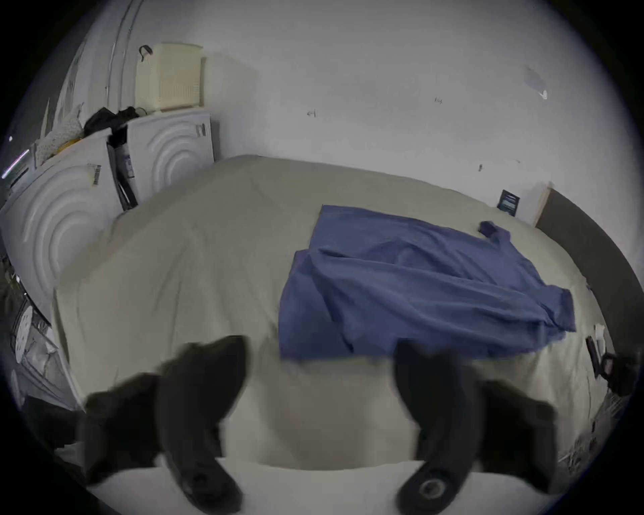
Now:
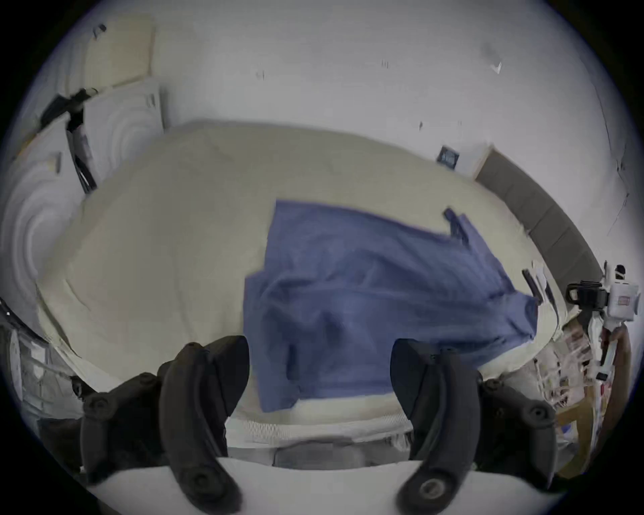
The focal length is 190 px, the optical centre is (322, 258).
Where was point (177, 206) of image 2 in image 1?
[194, 261]
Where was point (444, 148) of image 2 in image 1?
[504, 192]
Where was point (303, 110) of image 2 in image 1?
[356, 152]
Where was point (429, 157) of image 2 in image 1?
[488, 203]
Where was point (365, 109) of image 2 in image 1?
[422, 151]
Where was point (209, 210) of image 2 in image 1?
[226, 276]
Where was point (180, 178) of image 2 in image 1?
[207, 224]
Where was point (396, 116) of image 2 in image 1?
[454, 158]
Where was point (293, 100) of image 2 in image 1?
[345, 141]
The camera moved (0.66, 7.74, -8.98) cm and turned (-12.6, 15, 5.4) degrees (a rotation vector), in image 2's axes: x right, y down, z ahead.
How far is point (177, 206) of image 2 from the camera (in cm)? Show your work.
In image 1: (194, 261)
Lens distortion: too large to triangulate
Depth by eye ~ 29.2 cm
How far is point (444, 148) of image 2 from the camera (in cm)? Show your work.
In image 1: (504, 192)
Lens distortion: too large to triangulate
Depth by eye ~ 99.8 cm
